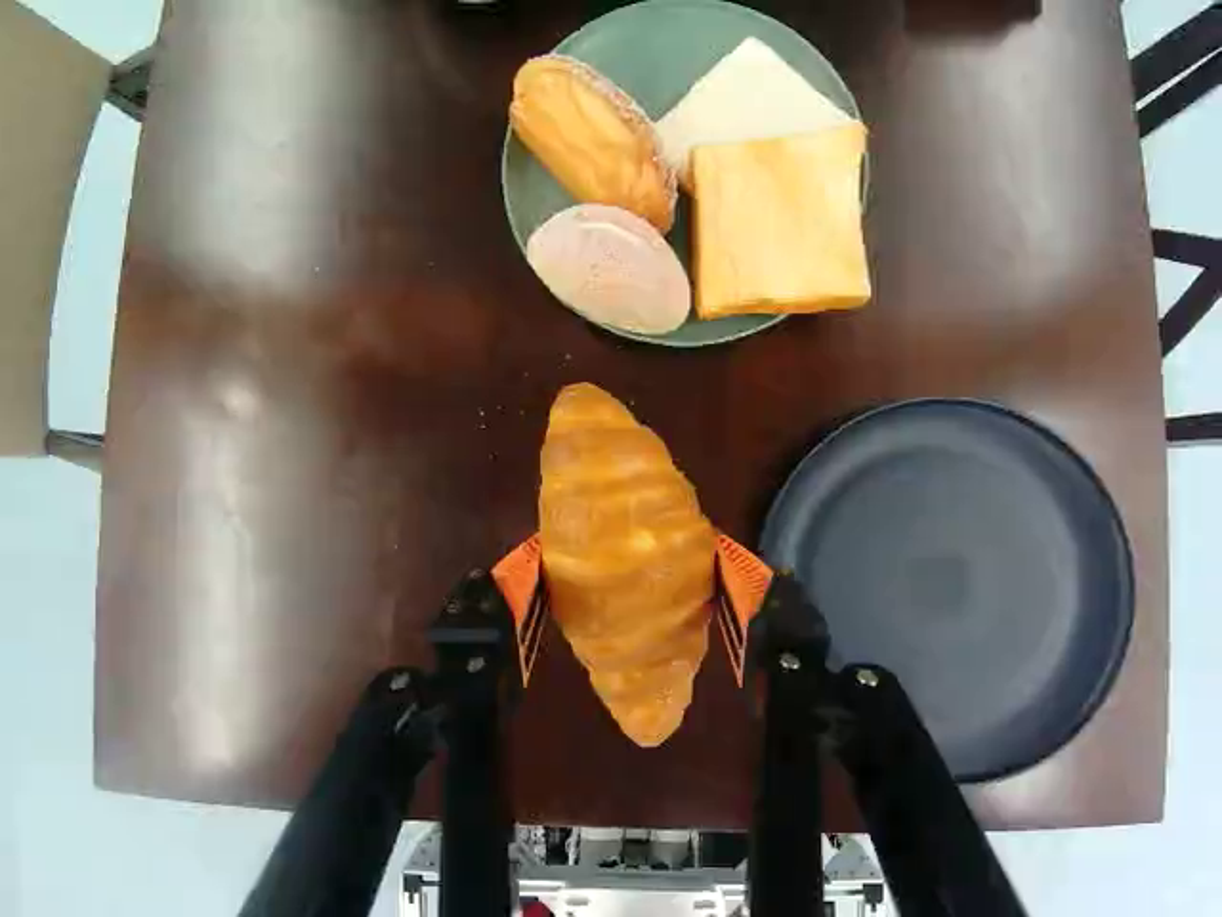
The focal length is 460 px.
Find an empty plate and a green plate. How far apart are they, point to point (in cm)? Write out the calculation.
Empty plate: pixel (951, 583), depth ≈ 31.8 cm
Green plate: pixel (671, 58), depth ≈ 33.3 cm
Offset in the image plane ≈ 43.3 cm
Depth offset = 33.3 - 31.8 = 1.5 cm
Straight-line distance = √(offset in the image plane² + depth offset²) = √(43.3² + 1.5²) = 43.3 cm
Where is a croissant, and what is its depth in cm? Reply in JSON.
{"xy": [627, 554], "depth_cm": 15.2}
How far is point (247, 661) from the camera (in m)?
0.329
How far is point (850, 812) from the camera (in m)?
0.311
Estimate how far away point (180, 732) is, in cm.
32.7
